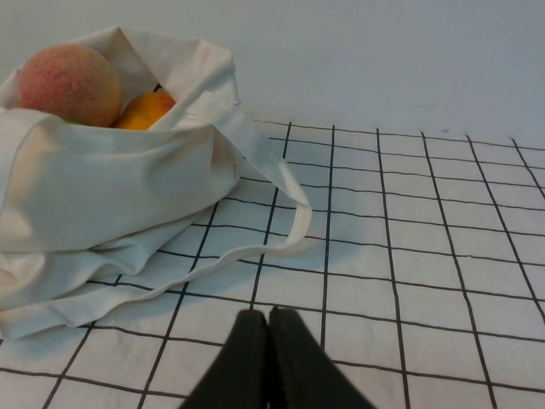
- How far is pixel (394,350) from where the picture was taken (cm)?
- 30.9 cm.
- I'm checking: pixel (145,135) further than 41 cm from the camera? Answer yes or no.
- No.
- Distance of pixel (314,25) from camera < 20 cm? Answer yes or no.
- No.
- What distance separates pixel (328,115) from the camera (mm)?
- Approximately 576 mm.
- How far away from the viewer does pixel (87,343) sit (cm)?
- Maybe 28.2 cm.
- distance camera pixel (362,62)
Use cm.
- Around 54.0 cm.
